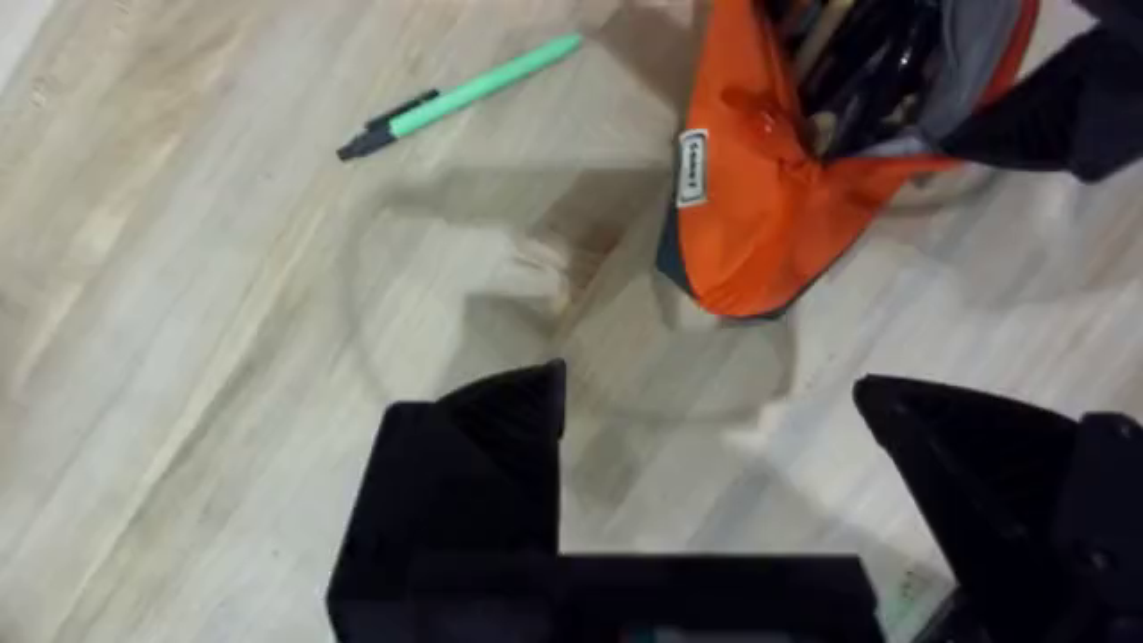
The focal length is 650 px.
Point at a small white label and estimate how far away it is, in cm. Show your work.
Position in the image: (692, 140)
Edge pixels: (692, 131), (692, 204)
Apparent size = 204 - 131 = 73 px
True size ≈ 3.6 cm
Distance from the camera = focal length * true size / apparent size = 650 * 3.6 / 73 = 32.1 cm
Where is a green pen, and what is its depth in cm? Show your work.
Position in the image: (434, 104)
Edge pixels: (338, 153), (577, 33)
Apparent size = sqrt((577 - 338)^2 + (153 - 33)^2) = 267 px
True size ≈ 14.5 cm
Distance from the camera = focal length * true size / apparent size = 650 * 14.5 / 267 = 35.3 cm
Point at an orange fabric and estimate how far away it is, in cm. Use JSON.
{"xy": [788, 211], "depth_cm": 28.1}
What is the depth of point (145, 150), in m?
0.358
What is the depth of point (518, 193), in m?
0.363
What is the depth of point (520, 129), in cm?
35.9
